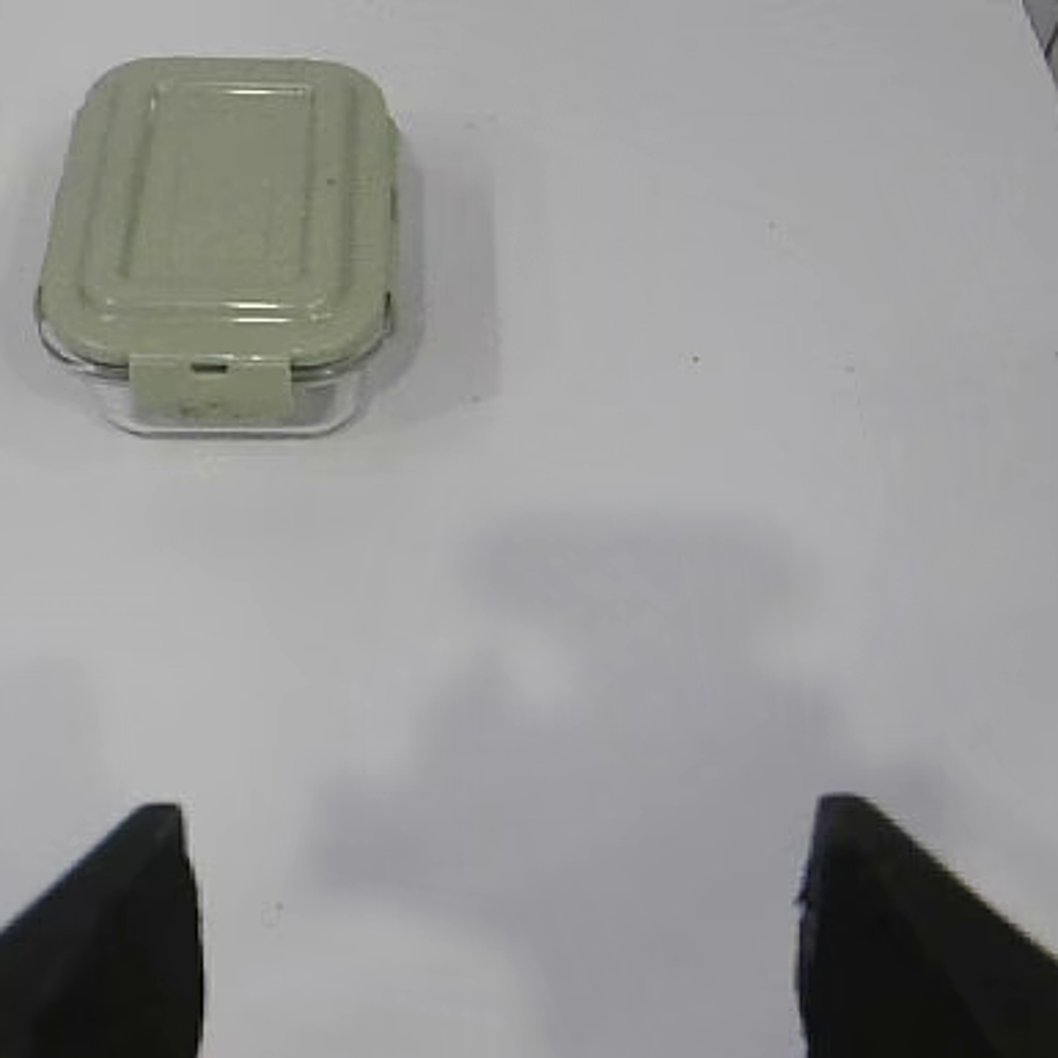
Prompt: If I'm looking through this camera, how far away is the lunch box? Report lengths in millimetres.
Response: 415 mm.

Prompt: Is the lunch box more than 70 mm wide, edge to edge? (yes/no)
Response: Yes.

